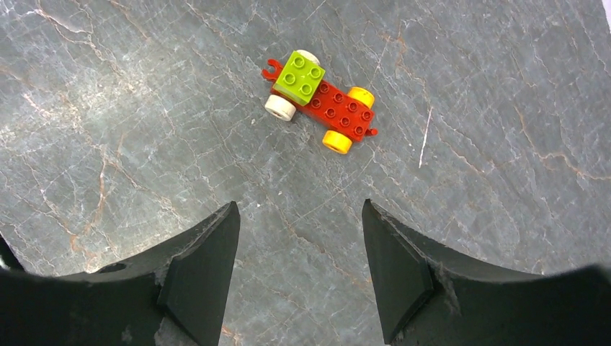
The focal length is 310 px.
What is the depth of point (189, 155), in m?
0.28
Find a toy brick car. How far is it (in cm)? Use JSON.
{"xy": [304, 93], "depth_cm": 25.5}
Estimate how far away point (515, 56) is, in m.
0.37
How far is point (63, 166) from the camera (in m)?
0.26
